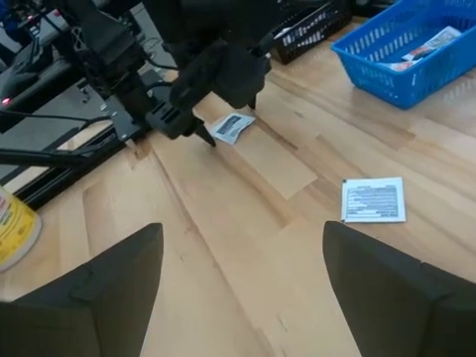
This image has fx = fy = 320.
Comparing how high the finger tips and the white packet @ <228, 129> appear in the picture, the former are lower.
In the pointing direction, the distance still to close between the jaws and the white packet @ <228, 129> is 353 mm.
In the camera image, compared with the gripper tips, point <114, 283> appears lower.
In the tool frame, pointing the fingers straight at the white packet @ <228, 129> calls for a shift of 7 mm to the right and 36 mm down.
